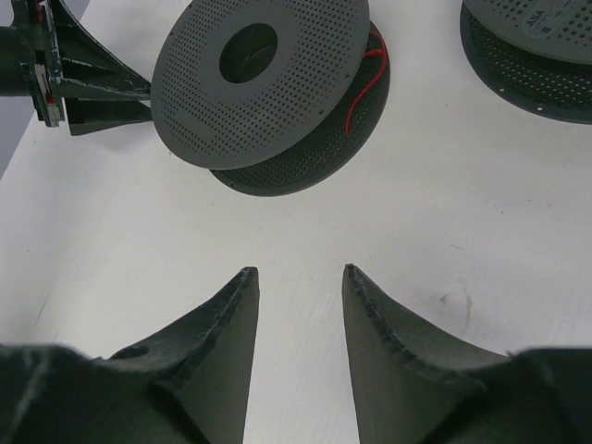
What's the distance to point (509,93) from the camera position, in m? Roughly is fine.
The depth is 0.28 meters.
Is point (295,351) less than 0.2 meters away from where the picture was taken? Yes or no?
No
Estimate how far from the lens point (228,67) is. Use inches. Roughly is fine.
13 inches, roughly.
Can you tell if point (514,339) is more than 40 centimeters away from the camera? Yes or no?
No
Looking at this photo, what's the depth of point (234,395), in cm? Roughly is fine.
That's 9 centimeters.
